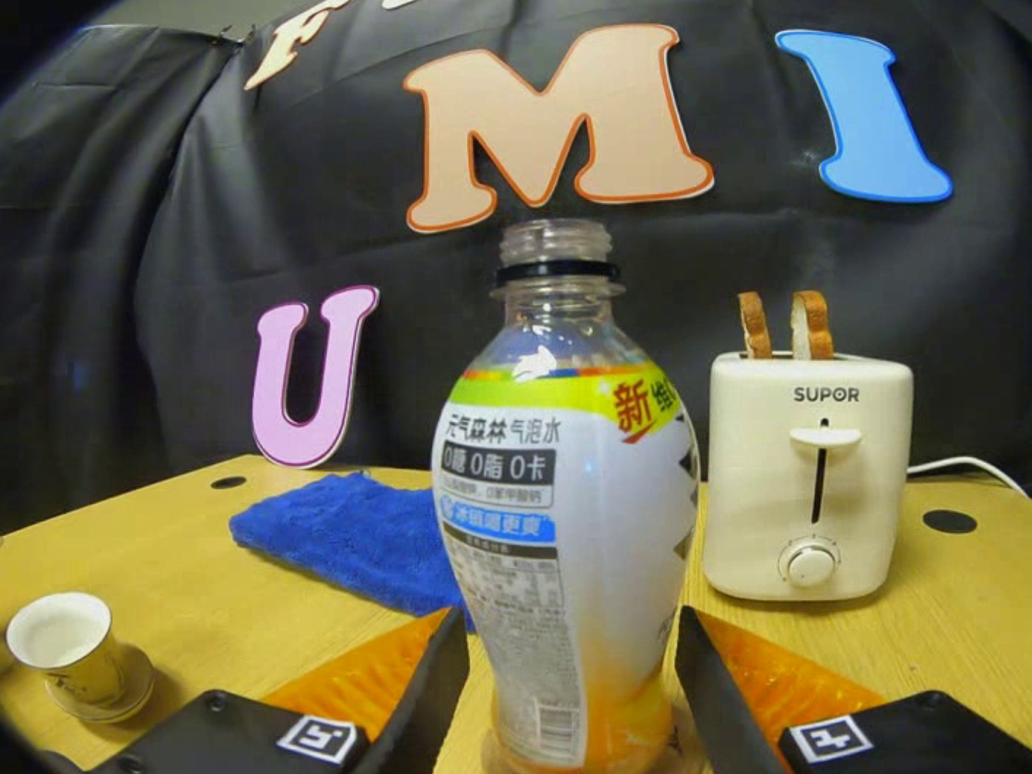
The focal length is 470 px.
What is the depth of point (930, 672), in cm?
17.3
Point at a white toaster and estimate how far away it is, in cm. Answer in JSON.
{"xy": [809, 418], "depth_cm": 25.2}
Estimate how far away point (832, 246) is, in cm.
44.0
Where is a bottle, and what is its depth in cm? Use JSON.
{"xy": [562, 465], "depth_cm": 8.9}
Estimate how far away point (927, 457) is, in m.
0.465
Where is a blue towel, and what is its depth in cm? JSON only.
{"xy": [349, 527], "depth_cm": 33.9}
